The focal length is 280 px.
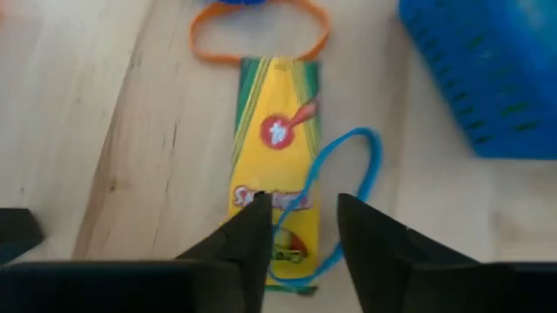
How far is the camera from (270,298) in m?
0.121

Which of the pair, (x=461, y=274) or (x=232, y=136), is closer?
(x=461, y=274)

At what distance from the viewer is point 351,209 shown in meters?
0.088

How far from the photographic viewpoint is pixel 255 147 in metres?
0.118

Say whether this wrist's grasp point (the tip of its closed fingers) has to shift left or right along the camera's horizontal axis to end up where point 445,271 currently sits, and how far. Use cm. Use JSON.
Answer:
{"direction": "right", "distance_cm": 1.7}

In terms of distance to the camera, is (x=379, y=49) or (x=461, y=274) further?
(x=379, y=49)

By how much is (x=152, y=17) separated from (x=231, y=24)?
1.58 inches

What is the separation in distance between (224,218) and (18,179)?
0.095m

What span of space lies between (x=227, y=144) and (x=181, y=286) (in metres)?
0.101

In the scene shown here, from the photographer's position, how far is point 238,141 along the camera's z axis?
119 millimetres

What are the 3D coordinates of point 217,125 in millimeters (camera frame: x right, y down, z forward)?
(-30, -16, 134)

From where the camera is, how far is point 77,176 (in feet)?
0.418

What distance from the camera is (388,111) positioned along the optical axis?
138 millimetres

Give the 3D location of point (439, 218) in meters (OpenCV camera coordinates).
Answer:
(0.074, 0.028, 0.129)

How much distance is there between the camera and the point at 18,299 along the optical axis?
36 mm

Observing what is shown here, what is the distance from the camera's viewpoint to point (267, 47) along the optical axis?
0.466 ft

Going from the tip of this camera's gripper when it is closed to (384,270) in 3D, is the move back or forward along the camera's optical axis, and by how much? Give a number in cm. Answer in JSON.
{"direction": "back", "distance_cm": 4.1}

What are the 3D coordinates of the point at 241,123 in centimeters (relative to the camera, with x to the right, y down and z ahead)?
(-1.7, -1.5, 12.0)

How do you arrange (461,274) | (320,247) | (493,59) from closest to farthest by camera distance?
(461,274) < (493,59) < (320,247)

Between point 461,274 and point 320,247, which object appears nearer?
point 461,274

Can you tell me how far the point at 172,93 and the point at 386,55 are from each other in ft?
0.357

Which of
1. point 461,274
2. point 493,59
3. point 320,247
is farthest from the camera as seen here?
point 320,247

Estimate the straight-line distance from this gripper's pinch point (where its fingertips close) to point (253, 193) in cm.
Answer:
2.2

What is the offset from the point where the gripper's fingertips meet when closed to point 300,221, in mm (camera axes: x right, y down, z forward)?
(-2, 6, 4)

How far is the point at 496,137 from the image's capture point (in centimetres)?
11.4

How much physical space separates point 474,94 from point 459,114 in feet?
0.057

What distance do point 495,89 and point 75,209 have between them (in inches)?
7.07
